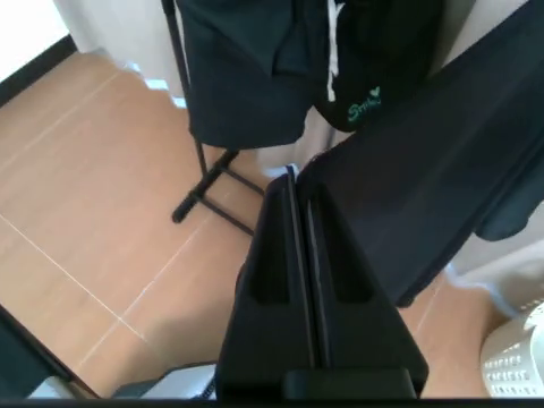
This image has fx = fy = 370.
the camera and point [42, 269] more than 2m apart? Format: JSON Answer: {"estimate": false}
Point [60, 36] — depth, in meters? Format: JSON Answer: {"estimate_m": 1.54}
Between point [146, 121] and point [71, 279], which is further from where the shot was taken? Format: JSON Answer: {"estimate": "point [146, 121]"}
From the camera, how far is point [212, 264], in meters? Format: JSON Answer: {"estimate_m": 1.30}
